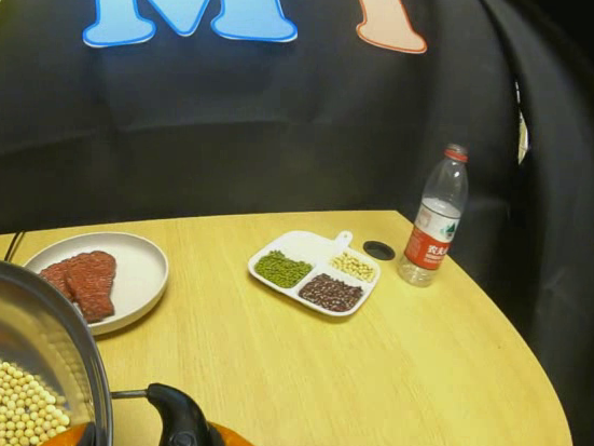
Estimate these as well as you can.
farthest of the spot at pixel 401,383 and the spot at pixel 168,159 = the spot at pixel 168,159
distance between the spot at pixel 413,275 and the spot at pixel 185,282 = 33.1cm
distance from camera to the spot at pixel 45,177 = 47.9cm
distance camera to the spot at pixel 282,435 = 25.2cm
